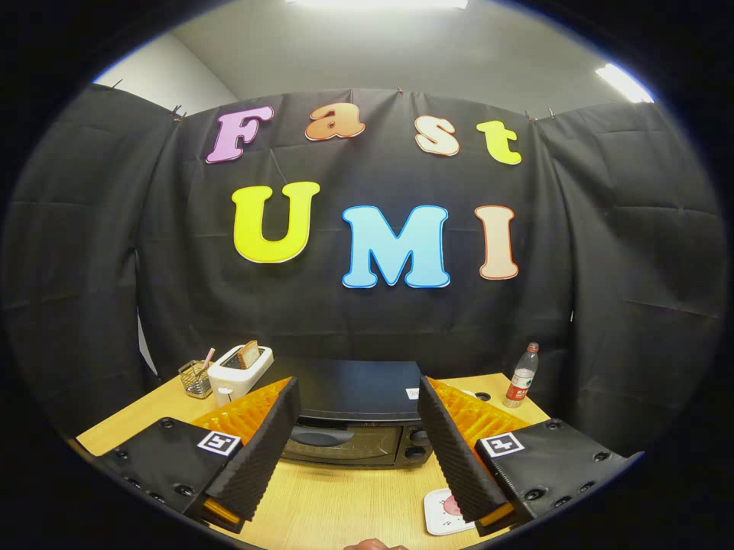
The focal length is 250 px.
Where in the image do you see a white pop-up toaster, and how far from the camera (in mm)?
(238, 372), 448 mm

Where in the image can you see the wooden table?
(329, 503)

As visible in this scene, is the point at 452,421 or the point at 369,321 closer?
the point at 452,421

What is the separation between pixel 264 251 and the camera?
74.2cm

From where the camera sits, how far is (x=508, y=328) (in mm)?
776

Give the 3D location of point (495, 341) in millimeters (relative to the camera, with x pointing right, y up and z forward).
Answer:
(465, -273, 776)

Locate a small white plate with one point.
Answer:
[443, 510]

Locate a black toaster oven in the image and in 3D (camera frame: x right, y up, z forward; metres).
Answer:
[351, 413], at (-0.024, -0.239, 0.314)

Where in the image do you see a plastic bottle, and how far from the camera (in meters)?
[522,376], 0.489 meters

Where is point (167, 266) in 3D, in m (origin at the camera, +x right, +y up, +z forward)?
(-0.758, 0.043, 0.706)

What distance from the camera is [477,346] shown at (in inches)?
30.47

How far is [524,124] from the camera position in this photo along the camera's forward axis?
0.759m

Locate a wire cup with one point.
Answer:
(196, 378)

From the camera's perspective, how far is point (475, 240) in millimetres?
772

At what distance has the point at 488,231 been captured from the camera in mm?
767

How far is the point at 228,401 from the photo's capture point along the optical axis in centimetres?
41.1

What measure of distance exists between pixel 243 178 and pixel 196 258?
14.58 inches

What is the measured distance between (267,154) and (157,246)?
0.598 metres

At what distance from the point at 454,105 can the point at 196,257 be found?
1.261 m

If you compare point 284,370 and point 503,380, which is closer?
point 284,370

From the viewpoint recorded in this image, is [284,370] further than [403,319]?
No

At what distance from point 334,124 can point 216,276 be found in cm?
75.9

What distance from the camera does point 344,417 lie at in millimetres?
302
